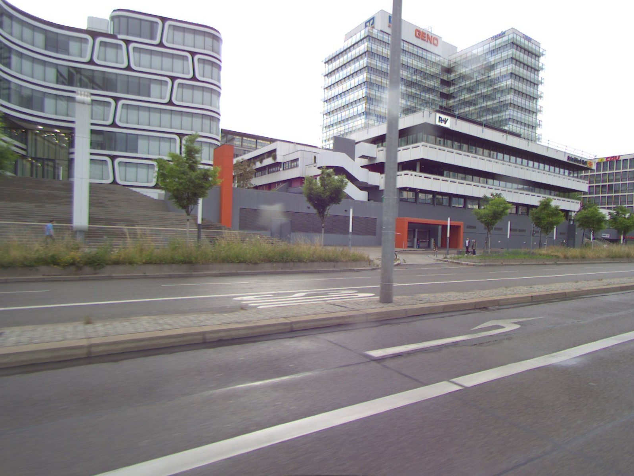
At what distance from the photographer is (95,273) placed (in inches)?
590

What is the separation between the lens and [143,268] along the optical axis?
53.3ft

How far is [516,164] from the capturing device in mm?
63387

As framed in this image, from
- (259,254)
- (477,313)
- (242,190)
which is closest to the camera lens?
(477,313)

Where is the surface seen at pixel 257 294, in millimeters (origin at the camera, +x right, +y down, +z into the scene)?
(-1554, 1414, 10270)

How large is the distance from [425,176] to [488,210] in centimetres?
2058

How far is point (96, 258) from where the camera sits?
15563mm

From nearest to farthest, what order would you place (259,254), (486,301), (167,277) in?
(486,301), (167,277), (259,254)

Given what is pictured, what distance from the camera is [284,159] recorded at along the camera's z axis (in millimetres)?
78069

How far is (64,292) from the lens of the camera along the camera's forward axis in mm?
10167

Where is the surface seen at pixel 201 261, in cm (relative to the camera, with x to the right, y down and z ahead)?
(-517, 99, 1765)

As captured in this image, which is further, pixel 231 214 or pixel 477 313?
pixel 231 214

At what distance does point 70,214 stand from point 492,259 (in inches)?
1139

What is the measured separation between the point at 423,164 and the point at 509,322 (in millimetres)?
54559

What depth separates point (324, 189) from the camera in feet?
74.5

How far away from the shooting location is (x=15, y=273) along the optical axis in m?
13.8

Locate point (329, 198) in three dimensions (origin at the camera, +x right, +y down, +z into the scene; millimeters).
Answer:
(724, -2240, 23092)

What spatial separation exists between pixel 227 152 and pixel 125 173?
19.5 m

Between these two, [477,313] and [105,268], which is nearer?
[477,313]

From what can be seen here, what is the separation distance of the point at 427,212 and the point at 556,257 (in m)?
22.5

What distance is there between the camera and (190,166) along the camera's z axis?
18967 millimetres

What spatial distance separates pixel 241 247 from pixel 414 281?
8.81 metres

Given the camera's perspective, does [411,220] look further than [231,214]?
Yes
